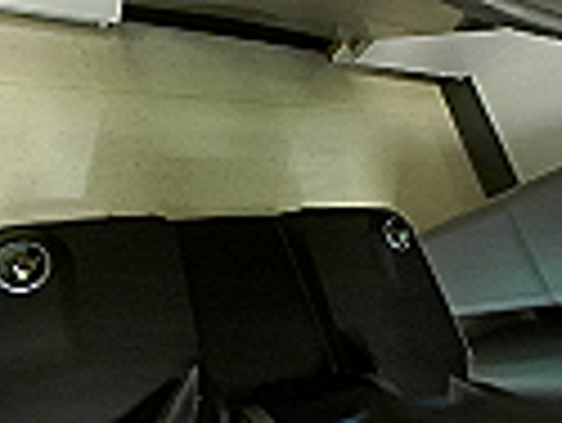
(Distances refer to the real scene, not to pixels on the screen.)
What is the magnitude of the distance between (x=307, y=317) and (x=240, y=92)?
66.5cm

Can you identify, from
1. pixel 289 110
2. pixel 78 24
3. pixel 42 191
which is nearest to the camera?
pixel 42 191

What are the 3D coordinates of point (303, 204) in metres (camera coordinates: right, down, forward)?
(0.054, -0.016, 1.006)

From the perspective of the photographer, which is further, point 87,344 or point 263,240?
point 263,240

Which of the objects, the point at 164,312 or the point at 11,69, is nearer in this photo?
the point at 164,312

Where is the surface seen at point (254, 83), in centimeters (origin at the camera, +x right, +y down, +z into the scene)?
(-7.3, -34.1, 108.1)

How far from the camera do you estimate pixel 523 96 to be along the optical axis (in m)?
1.28

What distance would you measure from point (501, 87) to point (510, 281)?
771 millimetres

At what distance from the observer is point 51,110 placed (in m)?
0.79

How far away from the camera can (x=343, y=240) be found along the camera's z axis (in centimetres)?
64.5

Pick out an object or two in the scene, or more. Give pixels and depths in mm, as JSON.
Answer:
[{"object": "pale beige floor", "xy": [159, 123], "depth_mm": 898}]

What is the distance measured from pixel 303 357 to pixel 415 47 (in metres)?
1.01

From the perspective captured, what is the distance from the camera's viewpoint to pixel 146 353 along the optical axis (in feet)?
1.48

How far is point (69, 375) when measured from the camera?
41.3 cm

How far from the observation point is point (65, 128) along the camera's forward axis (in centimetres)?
79.3

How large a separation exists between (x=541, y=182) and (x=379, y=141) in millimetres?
538

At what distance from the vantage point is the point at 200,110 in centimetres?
96.4

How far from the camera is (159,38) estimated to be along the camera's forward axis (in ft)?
3.23
